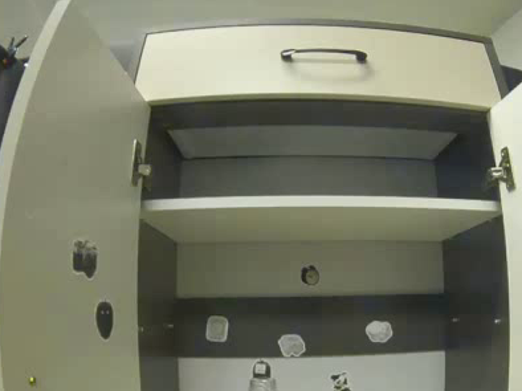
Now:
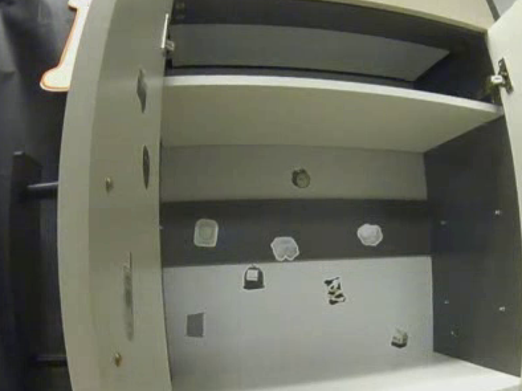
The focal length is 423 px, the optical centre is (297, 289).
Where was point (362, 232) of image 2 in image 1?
[370, 329]
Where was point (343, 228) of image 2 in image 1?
[352, 325]
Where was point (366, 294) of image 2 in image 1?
[373, 389]
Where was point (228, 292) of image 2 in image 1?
[237, 382]
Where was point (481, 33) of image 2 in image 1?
[484, 114]
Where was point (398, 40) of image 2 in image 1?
[393, 128]
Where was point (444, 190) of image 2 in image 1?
[460, 284]
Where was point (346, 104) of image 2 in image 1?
[333, 213]
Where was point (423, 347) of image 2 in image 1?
out of view
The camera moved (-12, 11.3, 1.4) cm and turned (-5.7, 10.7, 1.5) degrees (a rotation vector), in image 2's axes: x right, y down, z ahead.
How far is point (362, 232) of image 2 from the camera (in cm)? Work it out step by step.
Same point in image 1: (370, 329)
Lens distortion: too large to triangulate
Estimated depth ≈ 71.5 cm
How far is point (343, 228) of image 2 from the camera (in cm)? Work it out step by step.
Same point in image 1: (352, 325)
Lens distortion: too large to triangulate
Estimated depth ≈ 70.7 cm
